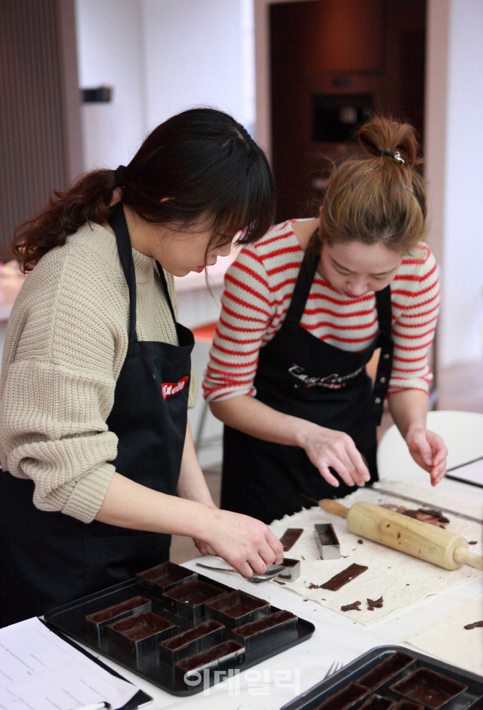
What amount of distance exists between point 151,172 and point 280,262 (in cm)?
51

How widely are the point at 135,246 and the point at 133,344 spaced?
0.16 metres

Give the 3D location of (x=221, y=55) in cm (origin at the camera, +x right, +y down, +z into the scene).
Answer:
(-16, -242, 579)

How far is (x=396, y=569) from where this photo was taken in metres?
1.15

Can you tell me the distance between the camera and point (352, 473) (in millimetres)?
1226

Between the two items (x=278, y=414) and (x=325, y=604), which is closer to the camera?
(x=325, y=604)

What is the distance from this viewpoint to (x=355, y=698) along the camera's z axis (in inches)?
31.4

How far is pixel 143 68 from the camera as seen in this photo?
5.58 m

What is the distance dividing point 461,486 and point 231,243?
791 mm

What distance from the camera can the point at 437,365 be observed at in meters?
4.32

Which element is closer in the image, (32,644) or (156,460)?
(32,644)

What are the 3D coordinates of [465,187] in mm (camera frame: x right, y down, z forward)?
(1360, -1020, 4344)

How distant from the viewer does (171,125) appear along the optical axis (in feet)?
3.30

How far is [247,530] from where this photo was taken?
3.33 feet

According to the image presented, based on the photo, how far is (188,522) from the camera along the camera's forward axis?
0.98 m

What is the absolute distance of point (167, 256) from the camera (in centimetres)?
106

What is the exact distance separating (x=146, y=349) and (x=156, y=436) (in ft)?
0.46

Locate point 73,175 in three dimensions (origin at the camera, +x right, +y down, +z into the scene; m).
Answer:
(-1.05, -1.12, 4.44)

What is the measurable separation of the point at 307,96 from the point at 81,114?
1539mm

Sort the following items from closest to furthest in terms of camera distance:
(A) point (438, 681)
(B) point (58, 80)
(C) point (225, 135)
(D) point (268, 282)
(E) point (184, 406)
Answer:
(A) point (438, 681) < (C) point (225, 135) < (E) point (184, 406) < (D) point (268, 282) < (B) point (58, 80)

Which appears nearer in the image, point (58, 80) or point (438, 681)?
point (438, 681)

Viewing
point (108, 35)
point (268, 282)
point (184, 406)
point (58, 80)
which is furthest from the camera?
point (108, 35)

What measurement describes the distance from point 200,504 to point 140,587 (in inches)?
6.4
